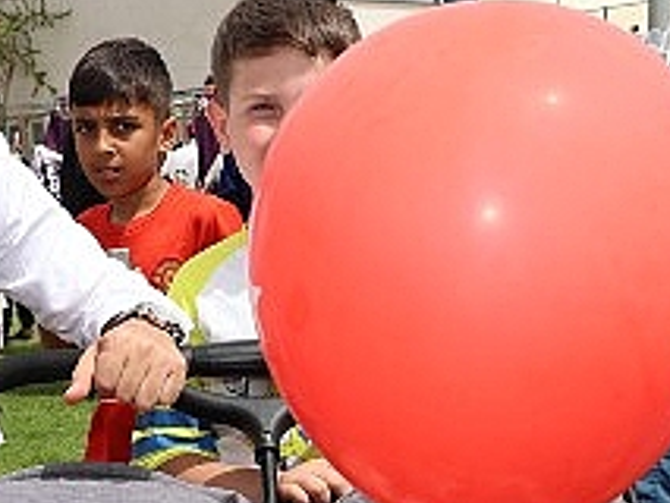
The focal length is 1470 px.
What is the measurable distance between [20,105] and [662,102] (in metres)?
45.7

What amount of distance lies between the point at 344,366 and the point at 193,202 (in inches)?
118

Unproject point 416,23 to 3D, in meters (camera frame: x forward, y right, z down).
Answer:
(1.92, 0.10, -0.29)

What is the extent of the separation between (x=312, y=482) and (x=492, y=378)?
1400mm

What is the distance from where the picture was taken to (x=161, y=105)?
15.8 feet

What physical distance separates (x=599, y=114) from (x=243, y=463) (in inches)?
71.6

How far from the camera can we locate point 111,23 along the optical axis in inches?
1686

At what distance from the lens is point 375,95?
1.81 metres

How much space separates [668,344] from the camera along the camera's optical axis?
1.74 m

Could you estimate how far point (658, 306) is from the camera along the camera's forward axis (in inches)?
67.5

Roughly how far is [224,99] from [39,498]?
1386 millimetres

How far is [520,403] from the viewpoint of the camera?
5.55ft

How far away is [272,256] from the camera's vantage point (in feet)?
6.12

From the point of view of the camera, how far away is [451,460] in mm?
1739

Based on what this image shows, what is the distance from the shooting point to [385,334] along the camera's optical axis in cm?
171

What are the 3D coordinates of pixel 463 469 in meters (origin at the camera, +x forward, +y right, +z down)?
(1.74, 0.15, 0.26)

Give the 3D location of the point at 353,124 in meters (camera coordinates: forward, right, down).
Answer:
(1.80, 0.02, -0.15)

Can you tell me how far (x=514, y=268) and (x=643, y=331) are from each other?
0.18 meters
